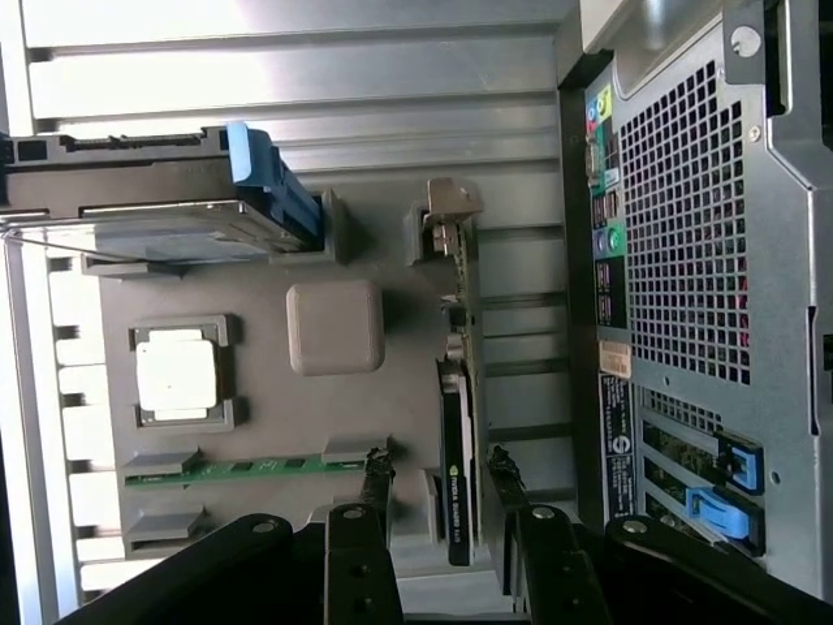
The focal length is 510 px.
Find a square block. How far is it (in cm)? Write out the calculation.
Position in the image: (333, 318)
Edge pixels: (289, 331), (383, 325)
Span in the image = sqrt((383 - 289)**2 + (331 - 325)**2) = 94 px
Actual span ~ 2.9 cm
Depth = focal length * actual span / span in the image = 510 * 2.9 / 94 = 15.7 cm
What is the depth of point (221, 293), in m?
0.292
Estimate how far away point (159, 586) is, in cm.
8.0
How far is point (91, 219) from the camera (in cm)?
14.8
